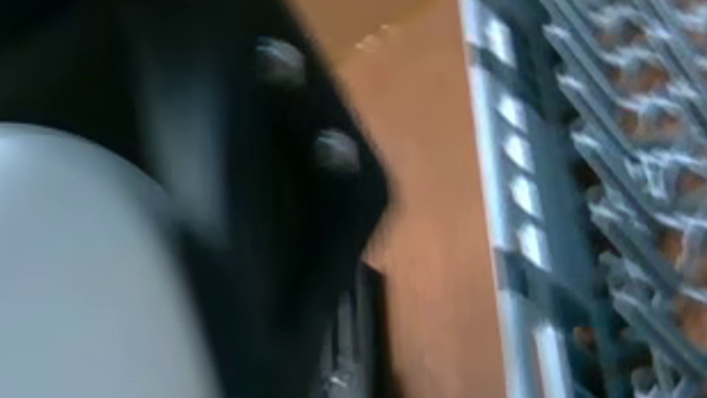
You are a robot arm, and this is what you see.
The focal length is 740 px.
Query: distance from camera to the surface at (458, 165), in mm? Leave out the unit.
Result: 646
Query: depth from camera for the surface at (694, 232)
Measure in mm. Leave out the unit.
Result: 439
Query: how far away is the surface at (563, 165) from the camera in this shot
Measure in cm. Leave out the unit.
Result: 53.7
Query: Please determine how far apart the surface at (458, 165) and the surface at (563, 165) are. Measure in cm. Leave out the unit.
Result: 12.4
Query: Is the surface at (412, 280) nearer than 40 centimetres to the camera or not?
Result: No
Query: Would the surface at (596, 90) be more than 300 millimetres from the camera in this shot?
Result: Yes
